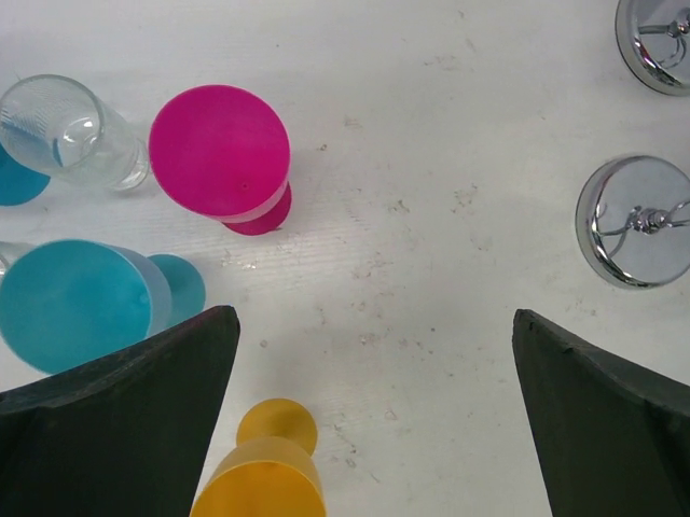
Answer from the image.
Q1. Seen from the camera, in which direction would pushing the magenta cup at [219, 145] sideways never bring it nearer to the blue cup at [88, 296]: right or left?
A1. right

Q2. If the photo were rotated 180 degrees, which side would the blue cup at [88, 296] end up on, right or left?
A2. right

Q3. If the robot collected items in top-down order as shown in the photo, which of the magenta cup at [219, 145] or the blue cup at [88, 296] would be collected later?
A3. the blue cup

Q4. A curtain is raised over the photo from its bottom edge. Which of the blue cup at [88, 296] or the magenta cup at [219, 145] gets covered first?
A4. the blue cup

